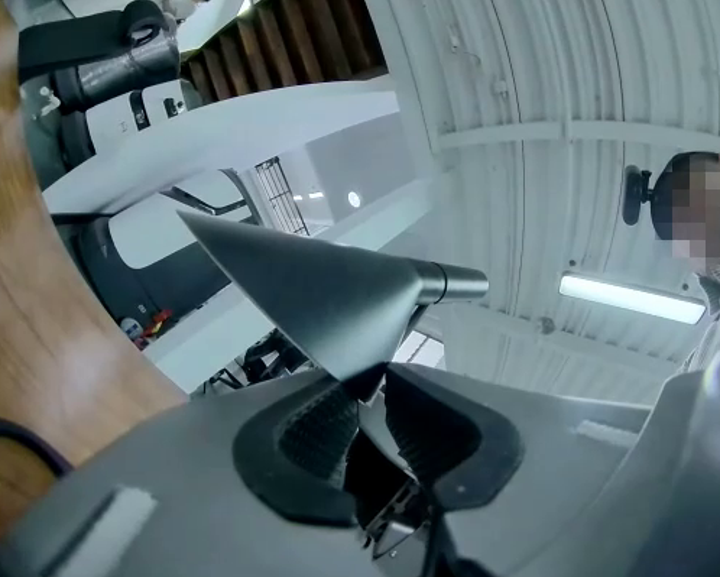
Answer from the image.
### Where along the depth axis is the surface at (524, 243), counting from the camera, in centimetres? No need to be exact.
Approximately 164cm.

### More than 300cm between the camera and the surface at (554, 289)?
Nope.

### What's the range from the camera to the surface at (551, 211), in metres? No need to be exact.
Approximately 1.30m.

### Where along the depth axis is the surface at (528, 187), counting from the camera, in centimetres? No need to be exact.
Approximately 133cm.

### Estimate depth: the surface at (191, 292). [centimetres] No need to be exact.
Approximately 109cm.

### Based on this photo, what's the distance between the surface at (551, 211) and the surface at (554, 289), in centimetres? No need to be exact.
Approximately 80cm.

